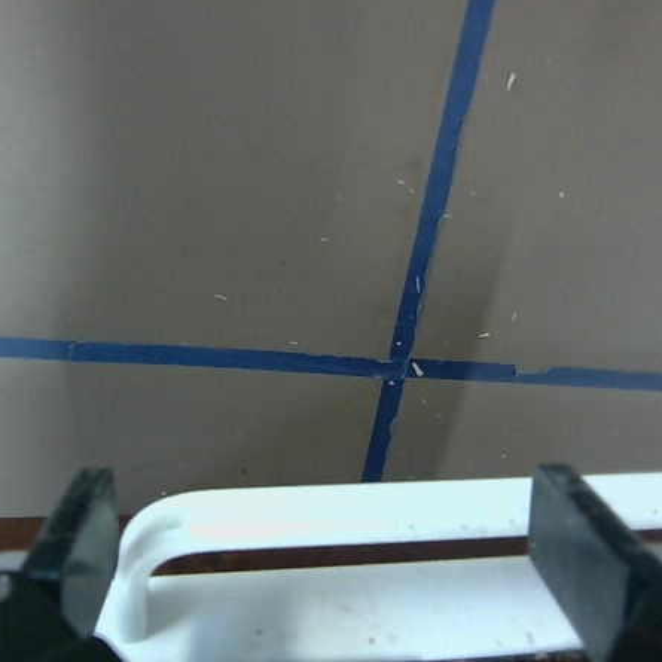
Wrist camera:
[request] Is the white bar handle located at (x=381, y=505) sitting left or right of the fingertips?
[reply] right
